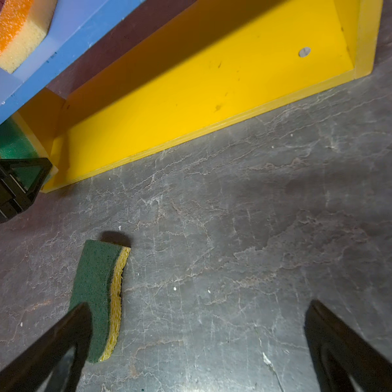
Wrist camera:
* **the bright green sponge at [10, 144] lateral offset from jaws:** 283 mm to the left.
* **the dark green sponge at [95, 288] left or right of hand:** Left.
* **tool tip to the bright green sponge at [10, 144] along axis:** 264 mm.
